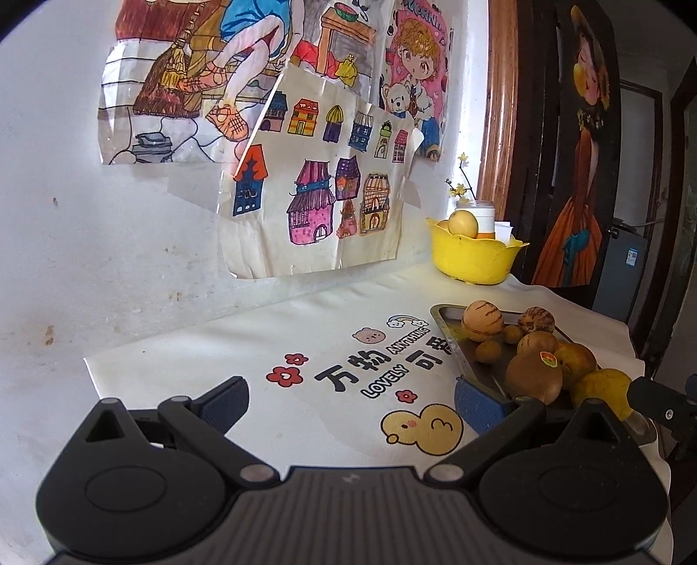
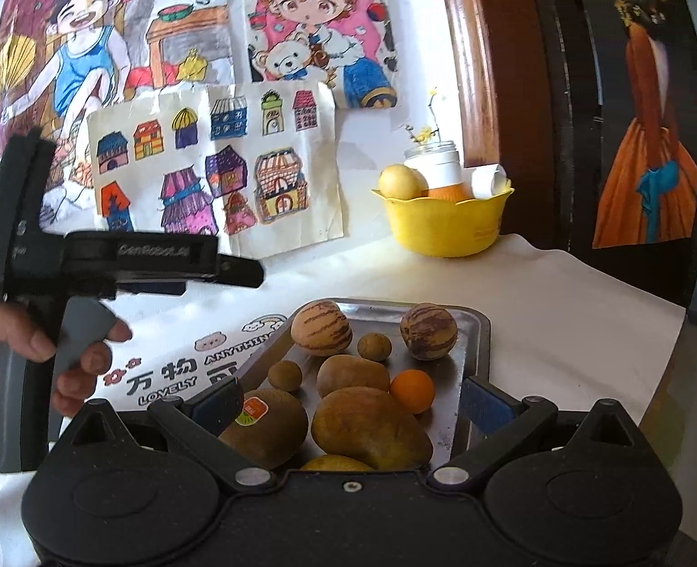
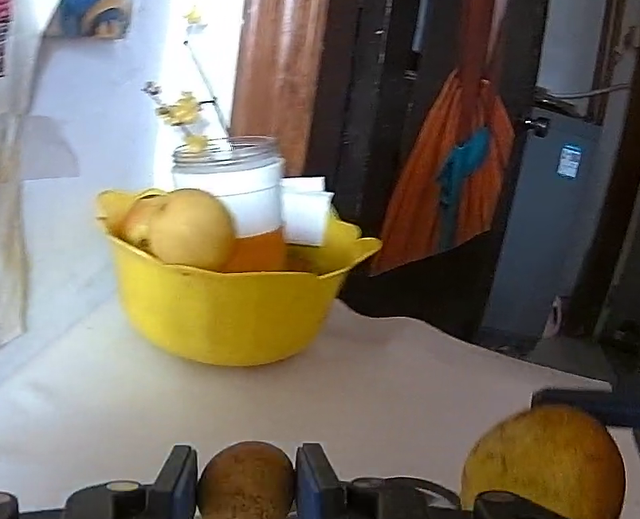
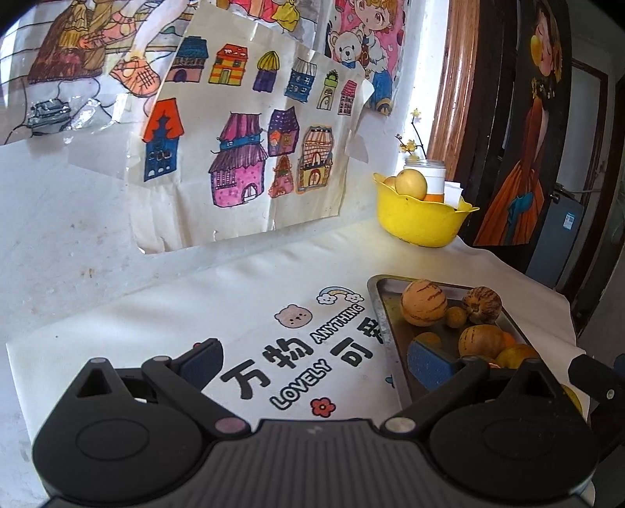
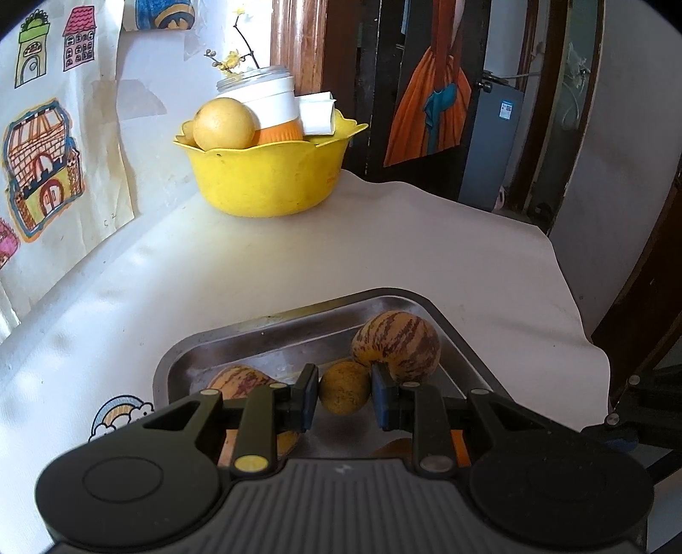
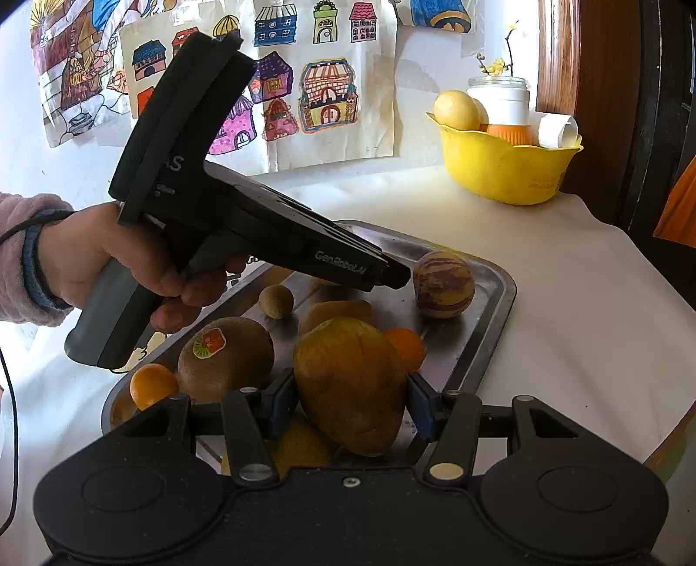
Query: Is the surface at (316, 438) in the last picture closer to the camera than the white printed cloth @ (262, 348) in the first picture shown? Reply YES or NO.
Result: YES
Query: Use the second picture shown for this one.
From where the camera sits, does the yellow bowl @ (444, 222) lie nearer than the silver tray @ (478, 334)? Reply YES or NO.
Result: NO
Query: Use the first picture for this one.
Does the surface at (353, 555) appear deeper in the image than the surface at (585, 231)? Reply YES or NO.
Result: NO
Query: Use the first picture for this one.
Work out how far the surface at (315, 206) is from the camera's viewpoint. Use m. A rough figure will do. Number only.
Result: 0.42
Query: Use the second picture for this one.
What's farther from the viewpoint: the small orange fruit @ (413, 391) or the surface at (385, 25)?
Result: surface at (385, 25)
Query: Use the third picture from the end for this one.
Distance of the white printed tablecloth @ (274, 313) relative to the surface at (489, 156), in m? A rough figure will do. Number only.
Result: 0.80
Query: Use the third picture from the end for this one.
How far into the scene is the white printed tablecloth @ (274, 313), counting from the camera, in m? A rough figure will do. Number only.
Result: 0.29
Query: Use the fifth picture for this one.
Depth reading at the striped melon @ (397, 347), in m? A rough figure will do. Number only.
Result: 0.17
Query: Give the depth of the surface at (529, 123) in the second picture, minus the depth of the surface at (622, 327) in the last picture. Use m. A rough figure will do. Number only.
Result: 0.31
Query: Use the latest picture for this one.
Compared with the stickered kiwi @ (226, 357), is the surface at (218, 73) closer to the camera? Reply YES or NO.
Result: YES
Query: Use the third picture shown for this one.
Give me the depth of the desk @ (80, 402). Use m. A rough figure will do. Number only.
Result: 0.36
